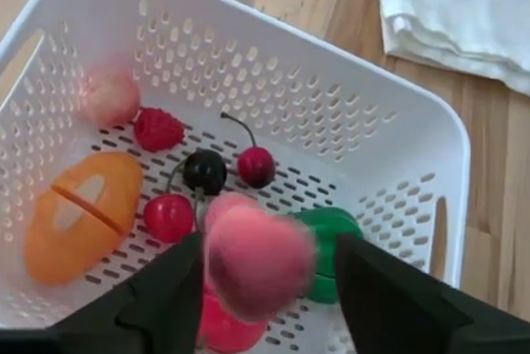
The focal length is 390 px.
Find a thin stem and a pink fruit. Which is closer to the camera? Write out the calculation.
Thin stem: at (226, 115), depth ≈ 23.5 cm
Pink fruit: at (110, 97), depth ≈ 20.5 cm
Compare the depths: 20.5 < 23.5
Closer: pink fruit
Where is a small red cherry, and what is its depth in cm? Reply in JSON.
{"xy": [255, 160], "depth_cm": 22.0}
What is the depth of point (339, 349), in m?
0.203
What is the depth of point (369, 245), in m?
0.096
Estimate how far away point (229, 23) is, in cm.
17.6
